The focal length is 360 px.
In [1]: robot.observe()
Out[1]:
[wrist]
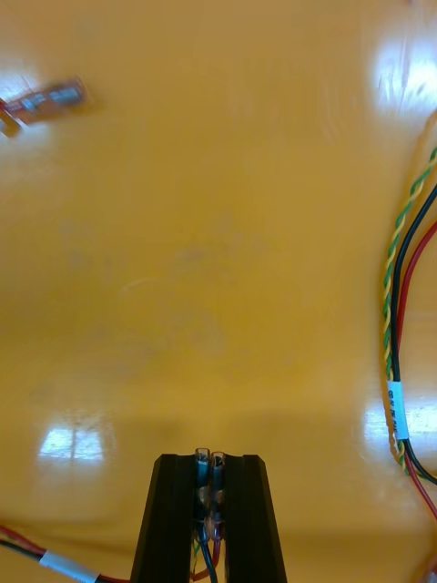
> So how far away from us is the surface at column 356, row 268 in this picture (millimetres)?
115mm
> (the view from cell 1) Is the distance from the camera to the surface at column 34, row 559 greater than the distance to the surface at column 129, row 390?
Yes
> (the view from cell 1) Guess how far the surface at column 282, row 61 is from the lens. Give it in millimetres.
100mm
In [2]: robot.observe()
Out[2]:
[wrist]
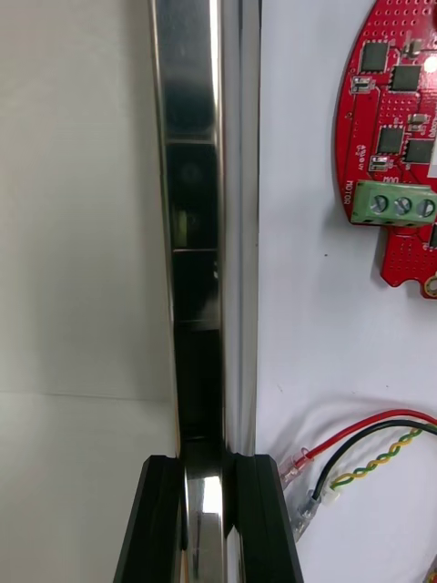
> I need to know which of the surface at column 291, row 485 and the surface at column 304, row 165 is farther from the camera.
The surface at column 291, row 485
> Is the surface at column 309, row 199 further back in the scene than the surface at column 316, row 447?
No
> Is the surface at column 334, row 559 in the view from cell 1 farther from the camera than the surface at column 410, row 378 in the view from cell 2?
Yes
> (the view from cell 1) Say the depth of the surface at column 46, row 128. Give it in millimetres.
106mm
